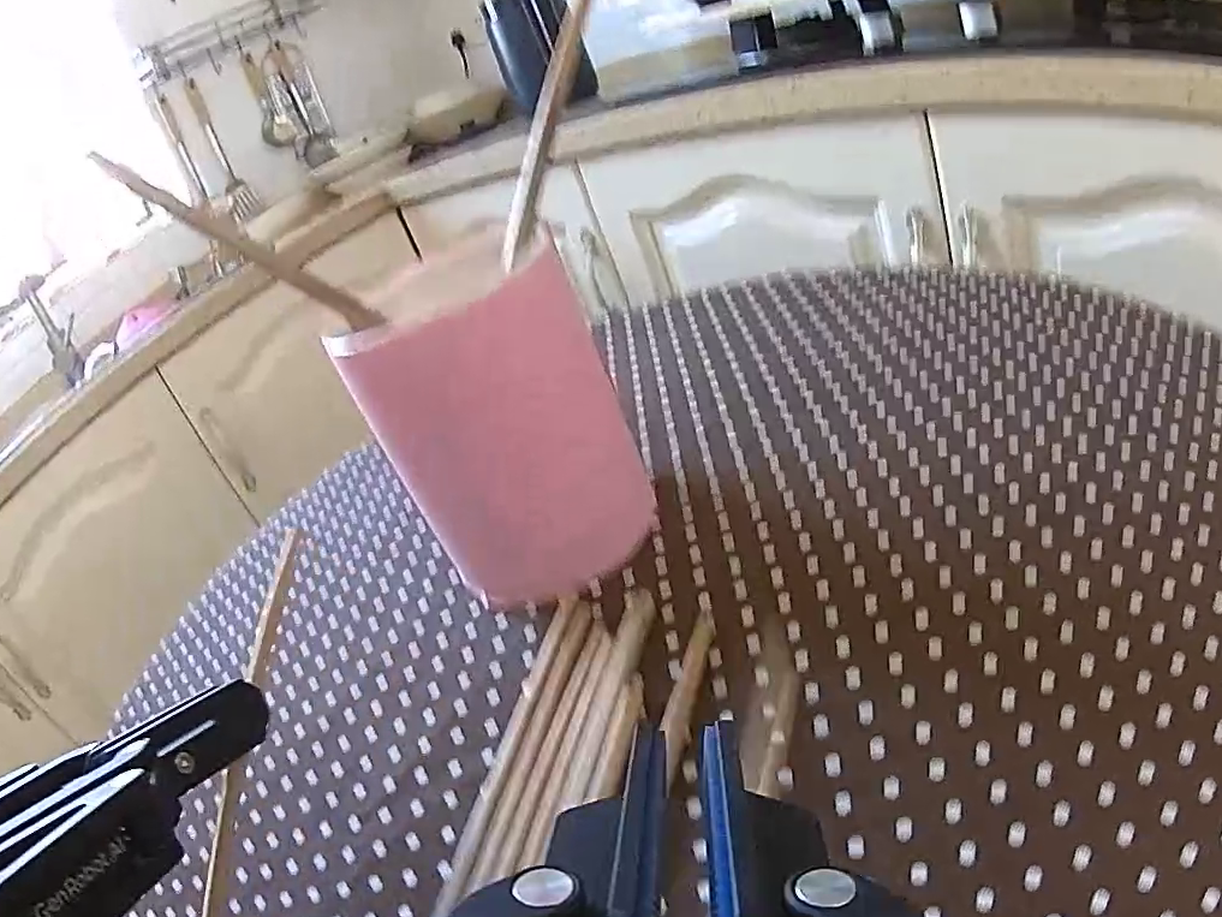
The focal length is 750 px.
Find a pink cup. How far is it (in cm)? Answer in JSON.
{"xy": [488, 400], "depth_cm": 21.0}
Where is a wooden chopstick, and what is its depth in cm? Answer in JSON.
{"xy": [355, 314], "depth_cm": 22.8}
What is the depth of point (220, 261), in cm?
110.5
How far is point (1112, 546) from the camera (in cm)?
19.8
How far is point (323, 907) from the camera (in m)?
0.18
